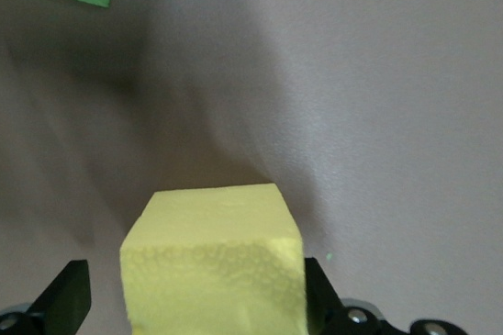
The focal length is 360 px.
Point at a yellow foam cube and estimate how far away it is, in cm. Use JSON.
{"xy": [212, 256], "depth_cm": 10.7}
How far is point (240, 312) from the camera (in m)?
0.109
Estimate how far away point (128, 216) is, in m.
0.174
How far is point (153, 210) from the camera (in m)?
0.143
